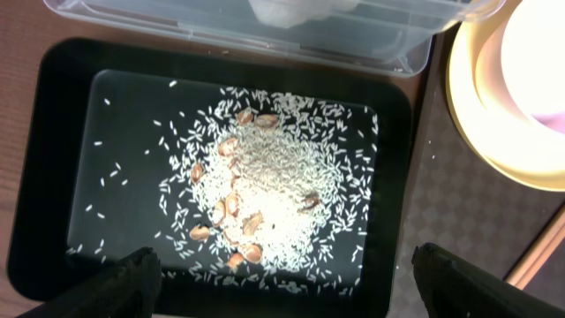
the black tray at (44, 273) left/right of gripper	left
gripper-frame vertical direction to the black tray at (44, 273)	down
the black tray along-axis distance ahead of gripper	3.3 inches
